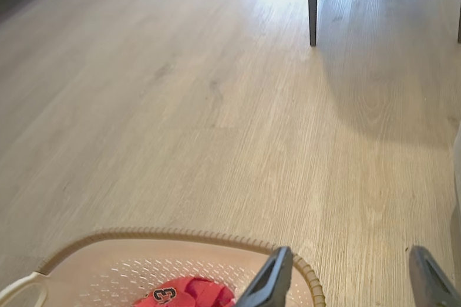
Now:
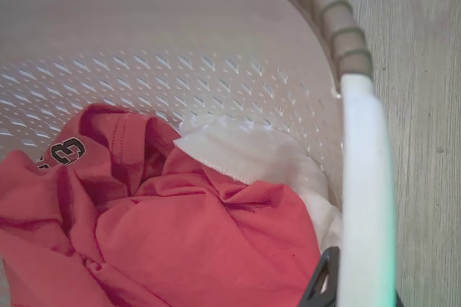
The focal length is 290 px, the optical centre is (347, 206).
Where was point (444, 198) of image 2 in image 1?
out of view
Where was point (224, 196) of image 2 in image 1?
out of view
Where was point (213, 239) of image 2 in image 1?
out of view
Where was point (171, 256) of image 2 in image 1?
out of view
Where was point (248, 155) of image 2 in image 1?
out of view
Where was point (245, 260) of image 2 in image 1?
out of view
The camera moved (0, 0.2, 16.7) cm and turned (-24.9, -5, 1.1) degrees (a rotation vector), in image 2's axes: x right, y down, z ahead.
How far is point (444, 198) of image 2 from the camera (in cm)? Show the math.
Match in image 1: out of view, so can't triangulate
Depth ≈ 24.3 cm
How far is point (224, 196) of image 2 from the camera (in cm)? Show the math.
Match in image 1: out of view, so can't triangulate
Depth ≈ 18.5 cm
